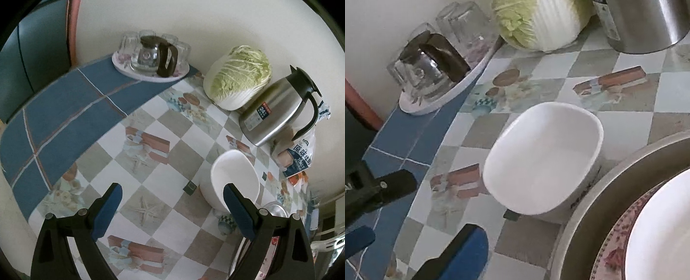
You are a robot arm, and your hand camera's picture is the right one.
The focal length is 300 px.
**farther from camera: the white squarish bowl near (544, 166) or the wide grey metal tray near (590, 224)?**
The white squarish bowl.

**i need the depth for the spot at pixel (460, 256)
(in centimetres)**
Approximately 9.3 centimetres.

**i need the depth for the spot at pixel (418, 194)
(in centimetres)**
Approximately 43.3 centimetres.

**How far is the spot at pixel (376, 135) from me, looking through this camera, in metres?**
Approximately 0.651 metres.

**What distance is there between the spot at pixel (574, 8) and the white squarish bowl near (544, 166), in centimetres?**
Approximately 22.6 centimetres.

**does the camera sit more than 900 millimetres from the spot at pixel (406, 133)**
No.

